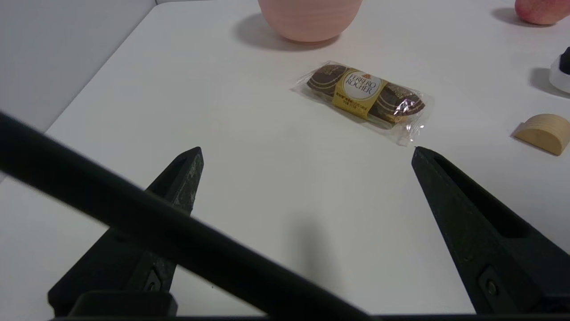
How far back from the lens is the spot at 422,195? about 21.7 cm
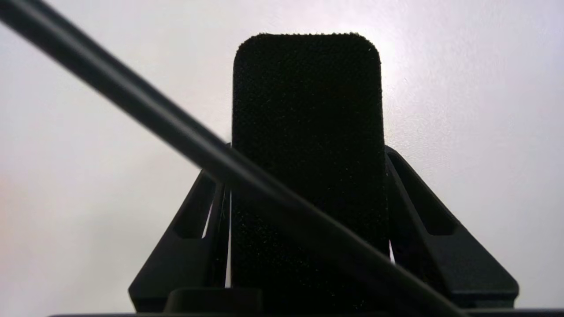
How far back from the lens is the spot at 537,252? about 15.7 cm
